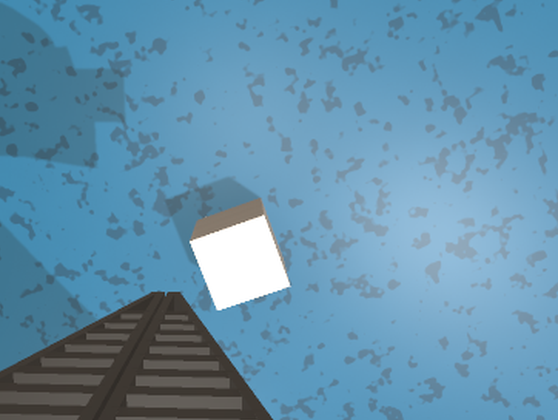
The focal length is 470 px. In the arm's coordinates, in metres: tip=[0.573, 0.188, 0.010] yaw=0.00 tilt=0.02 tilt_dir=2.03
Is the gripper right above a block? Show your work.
Block: pixel (239, 254)
Spot straight below the gripper: (202, 216)
Offset right in the image: about 0.016 m
Offset up in the image: about -0.006 m
Image right, in the arm's axes = (cos(yaw), sin(yaw)) = (cos(0.00), sin(0.00)) = (1.000, 0.000)
Image up, in the arm's axes = (-sin(yaw), cos(yaw)) = (0.000, 1.000)
Move = offset right * image right + offset up * image up = 0.016 * (1.000, 0.000) + (-0.006) * (0.000, 1.000) = (0.016, -0.006) m
Goal = tip + move = (0.573, 0.188) + (0.016, -0.006) = (0.589, 0.182) m
Length of the move = sqrt(0.016^2 + (-0.006)^2) = 0.017 m
Lined up (within 0.02 m)? 0.017 < 0.02, so yes
